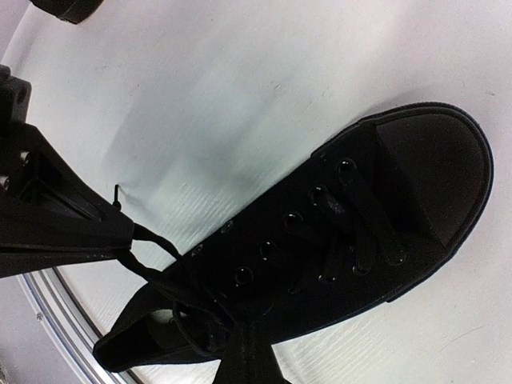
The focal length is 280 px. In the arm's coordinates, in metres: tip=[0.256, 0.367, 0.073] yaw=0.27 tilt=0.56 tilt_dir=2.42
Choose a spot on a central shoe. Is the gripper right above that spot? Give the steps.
Central shoe: pixel (386, 200)
Where the gripper would land: (273, 305)
Offset right in the picture ≈ 0.047 m
Offset up in the picture ≈ 0.047 m
Picture right, in the arm's axes = (cos(yaw), sin(yaw)) = (cos(0.27), sin(0.27)) = (0.964, 0.267)
Picture up, in the arm's axes = (-sin(yaw), cos(yaw)) = (-0.267, 0.964)
Move = offset right × picture right + offset up × picture up = 0.047 × (0.964, 0.267) + 0.047 × (-0.267, 0.964) = (0.033, 0.058) m
New position = tip + move = (0.256, 0.367) + (0.033, 0.058) = (0.289, 0.425) m
Distance to move = √(0.033² + 0.058²) = 0.067 m
Lined up (within 0.02 m)? 0.067 ≥ 0.02, so no
